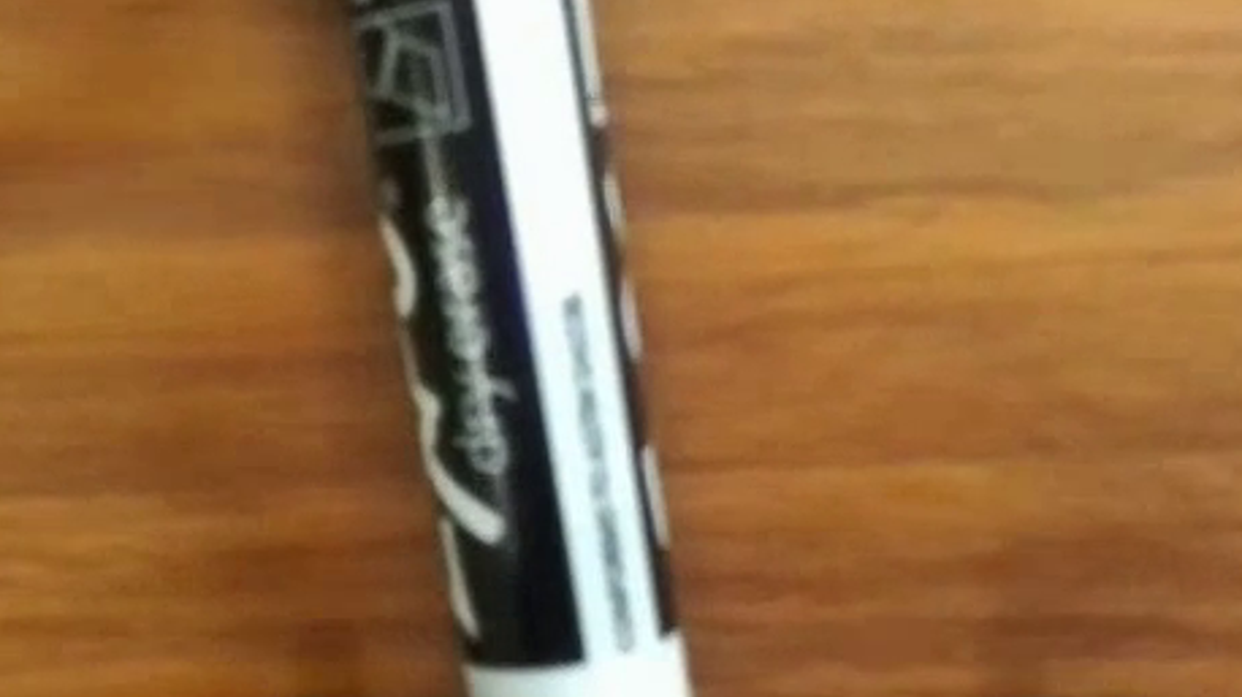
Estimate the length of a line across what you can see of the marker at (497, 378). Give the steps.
Actual size ≈ 1.8 cm
Opposite edges: (409, 395), (641, 353)
Size in the image = sqrt((641 - 409)^2 + (395 - 353)^2) = 236 px
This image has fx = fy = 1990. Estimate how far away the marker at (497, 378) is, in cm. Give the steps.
Depth = focal length * actual size / size in the image = 1990 * 1.8 / 236 = 15.2 cm
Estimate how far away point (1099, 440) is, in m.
0.166
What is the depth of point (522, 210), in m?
0.151
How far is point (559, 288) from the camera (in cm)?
15.2
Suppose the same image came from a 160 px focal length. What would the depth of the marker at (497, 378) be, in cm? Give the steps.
Depth = focal length * actual size / size in the image = 160 * 1.8 / 236 = 1.2 cm
